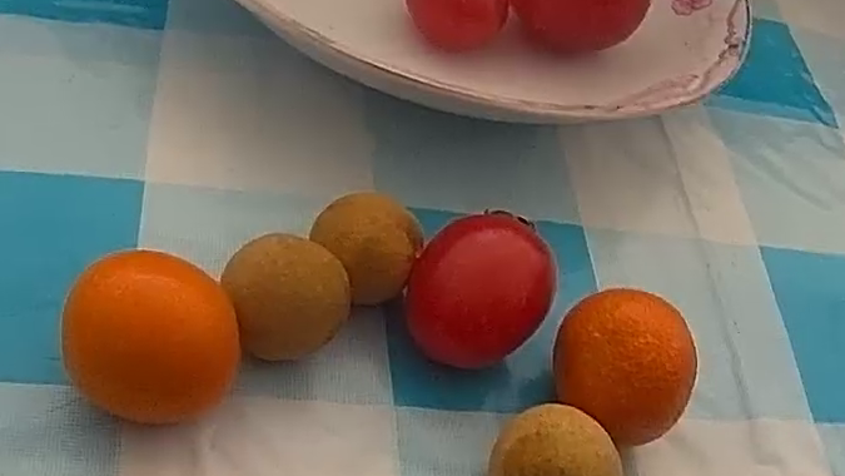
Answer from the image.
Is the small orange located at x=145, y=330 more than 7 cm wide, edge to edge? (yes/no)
No.
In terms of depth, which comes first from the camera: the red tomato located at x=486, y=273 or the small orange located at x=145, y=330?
small orange
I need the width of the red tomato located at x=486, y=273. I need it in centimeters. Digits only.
3.7
